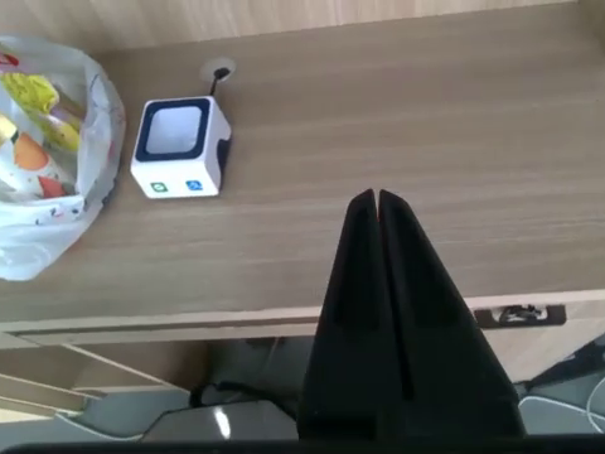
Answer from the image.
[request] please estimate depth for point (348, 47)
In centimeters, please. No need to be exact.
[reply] Roughly 63 cm from the viewpoint.
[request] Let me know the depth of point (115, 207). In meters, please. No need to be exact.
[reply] The depth is 0.53 m.
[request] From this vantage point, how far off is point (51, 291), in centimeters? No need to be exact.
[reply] About 48 cm.
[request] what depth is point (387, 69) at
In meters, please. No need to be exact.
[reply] 0.59 m or so.
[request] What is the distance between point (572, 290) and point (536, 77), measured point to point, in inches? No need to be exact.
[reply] Roughly 12 in.
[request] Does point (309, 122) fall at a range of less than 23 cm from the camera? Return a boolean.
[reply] false
